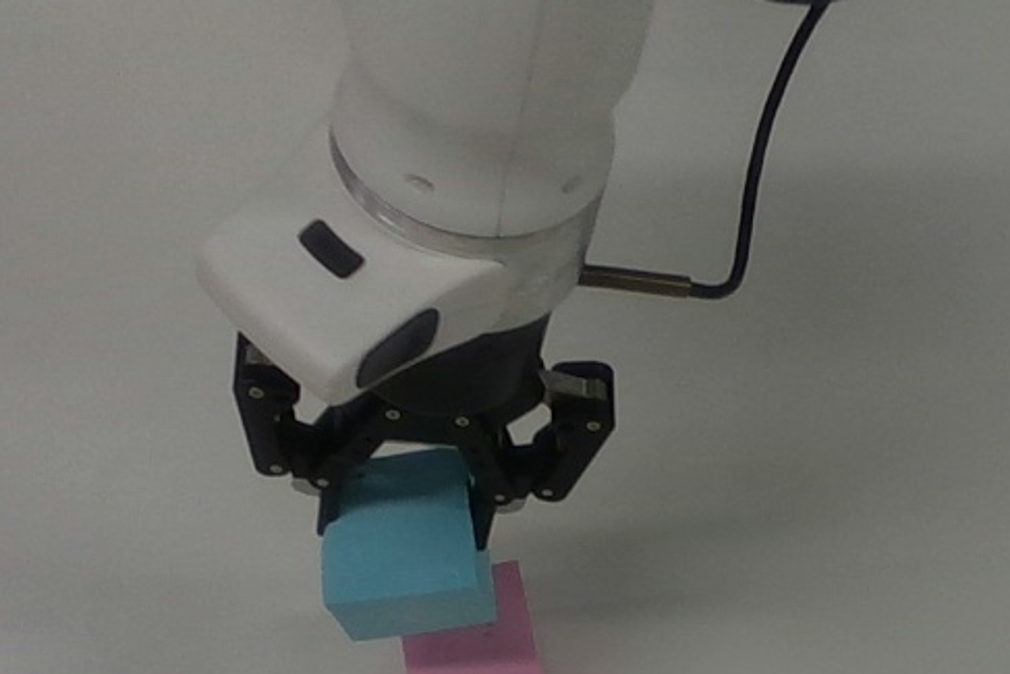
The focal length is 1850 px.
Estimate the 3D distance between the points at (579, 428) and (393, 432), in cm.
6.8
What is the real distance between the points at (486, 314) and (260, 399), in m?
0.129
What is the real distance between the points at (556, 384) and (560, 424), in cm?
1.7
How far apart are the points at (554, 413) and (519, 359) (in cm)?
6.6
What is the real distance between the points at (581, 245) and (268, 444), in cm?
16.9
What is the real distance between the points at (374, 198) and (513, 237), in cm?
4.2
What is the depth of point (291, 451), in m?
0.699
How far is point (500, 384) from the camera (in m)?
0.626
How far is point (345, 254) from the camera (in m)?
0.548
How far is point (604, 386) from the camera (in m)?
0.684
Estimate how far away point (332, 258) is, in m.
0.548
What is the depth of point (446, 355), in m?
0.601
